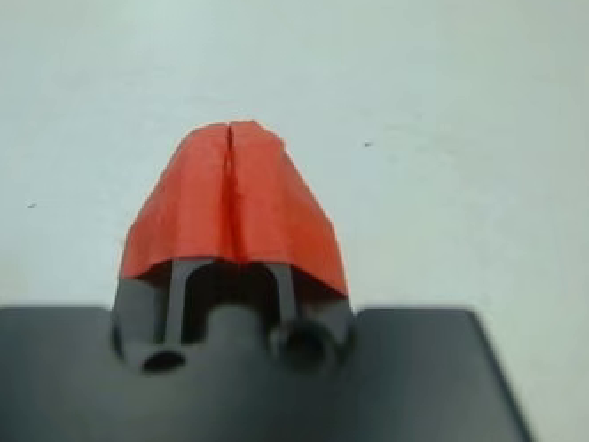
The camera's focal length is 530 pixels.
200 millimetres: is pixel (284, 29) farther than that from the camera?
yes
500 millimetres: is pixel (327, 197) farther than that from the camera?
no
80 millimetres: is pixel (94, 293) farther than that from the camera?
yes
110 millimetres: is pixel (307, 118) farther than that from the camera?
yes
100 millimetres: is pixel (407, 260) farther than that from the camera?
yes
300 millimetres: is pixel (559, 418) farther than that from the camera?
no
